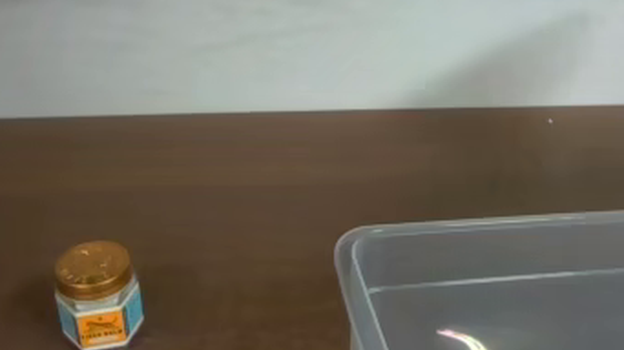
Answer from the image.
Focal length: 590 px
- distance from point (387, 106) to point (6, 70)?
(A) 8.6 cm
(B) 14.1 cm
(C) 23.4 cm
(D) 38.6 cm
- (D)
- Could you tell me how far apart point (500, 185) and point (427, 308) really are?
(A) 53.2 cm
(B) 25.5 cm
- (B)
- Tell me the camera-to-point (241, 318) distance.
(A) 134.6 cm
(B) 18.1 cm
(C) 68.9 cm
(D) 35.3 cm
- (D)
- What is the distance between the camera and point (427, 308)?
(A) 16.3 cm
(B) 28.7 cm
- (B)
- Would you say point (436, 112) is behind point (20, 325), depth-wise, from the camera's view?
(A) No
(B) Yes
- (B)
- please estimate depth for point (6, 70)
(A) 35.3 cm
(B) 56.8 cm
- (B)
